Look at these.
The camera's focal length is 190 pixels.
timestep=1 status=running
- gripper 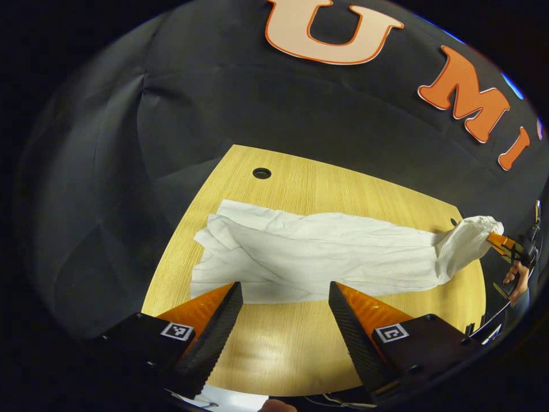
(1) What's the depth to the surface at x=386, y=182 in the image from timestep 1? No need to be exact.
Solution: 66 centimetres
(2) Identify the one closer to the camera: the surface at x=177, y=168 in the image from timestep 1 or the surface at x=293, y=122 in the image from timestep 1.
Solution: the surface at x=293, y=122 in the image from timestep 1
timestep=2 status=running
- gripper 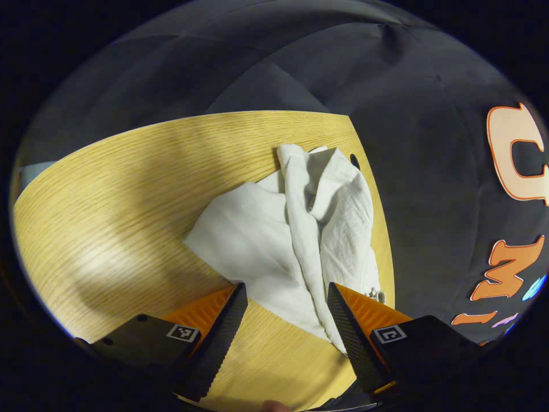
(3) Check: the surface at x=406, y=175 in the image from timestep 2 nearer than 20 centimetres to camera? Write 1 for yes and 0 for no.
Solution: 0
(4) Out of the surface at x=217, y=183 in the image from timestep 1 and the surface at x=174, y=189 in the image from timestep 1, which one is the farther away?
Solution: the surface at x=174, y=189 in the image from timestep 1
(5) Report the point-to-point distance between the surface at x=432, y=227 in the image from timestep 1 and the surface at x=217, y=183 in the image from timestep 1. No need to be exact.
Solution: 80 centimetres
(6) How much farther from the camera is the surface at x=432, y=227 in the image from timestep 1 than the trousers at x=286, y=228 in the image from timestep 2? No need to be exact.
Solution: 35 centimetres
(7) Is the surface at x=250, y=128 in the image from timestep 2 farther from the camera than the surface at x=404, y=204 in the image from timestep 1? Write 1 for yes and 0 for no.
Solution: 0
